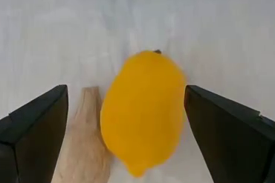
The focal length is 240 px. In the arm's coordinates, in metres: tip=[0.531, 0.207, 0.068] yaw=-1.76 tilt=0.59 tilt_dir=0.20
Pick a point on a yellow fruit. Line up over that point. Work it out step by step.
Yellow fruit: at (143, 109)
Where the gripper would land: (136, 99)
Offset right in the picture ≈ 0.003 m
Offset up in the picture ≈ -0.006 m
Picture right, in the arm's axes = (cos(yaw), sin(yaw)) = (cos(-1.76), sin(-1.76)) = (-0.188, -0.982)
Picture up, in the arm's axes = (-sin(yaw), cos(yaw)) = (0.982, -0.188)
Move = offset right * picture right + offset up * picture up = 0.003 * (-0.188, -0.982) + (-0.006) * (0.982, -0.188) = (-0.006, -0.002) m
Target = tip + move = (0.531, 0.207) + (-0.006, -0.002) = (0.525, 0.205) m
Distance to move = sqrt((-0.006)^2 + (-0.002)^2) = 0.006 m
Lined up already (within 0.02 m)? 0.006 < 0.02, so yes
